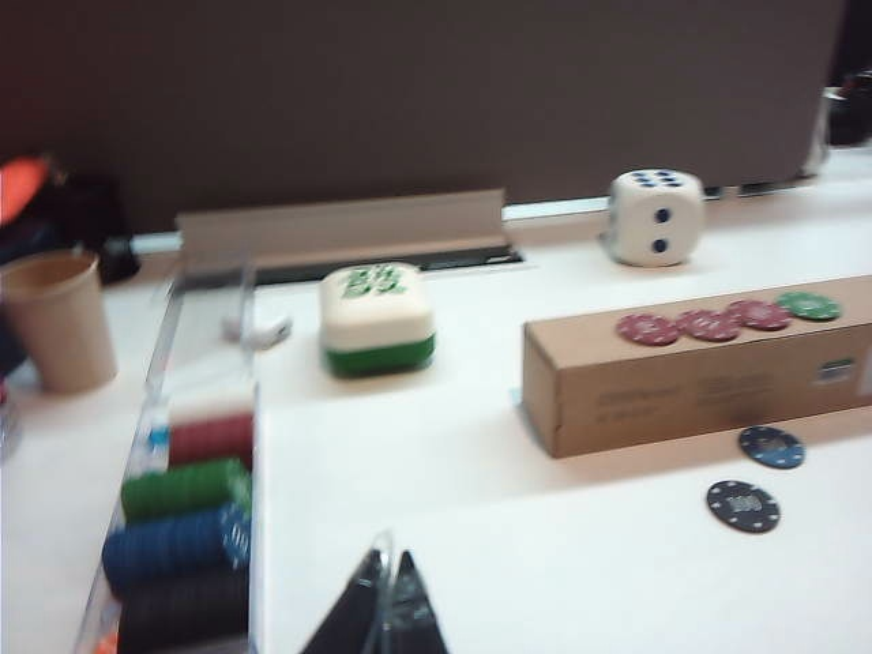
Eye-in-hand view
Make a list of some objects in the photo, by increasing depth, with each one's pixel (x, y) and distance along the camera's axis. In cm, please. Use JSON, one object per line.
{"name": "blue poker chip", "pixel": [235, 522], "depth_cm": 31.1}
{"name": "black poker chip", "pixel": [741, 506], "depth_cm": 35.0}
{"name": "cardboard box", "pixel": [587, 388], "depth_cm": 37.2}
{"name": "blue poker chip", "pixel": [770, 446], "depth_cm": 39.3}
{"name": "red poker chip", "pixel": [646, 329], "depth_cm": 39.4}
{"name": "red poker chip", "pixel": [706, 324], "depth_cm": 39.8}
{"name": "red poker chip", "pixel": [756, 315], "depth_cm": 40.5}
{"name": "green poker chip", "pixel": [808, 305], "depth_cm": 41.5}
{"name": "brown paper cup", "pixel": [52, 301], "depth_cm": 43.2}
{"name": "white dice", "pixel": [657, 215], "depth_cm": 61.8}

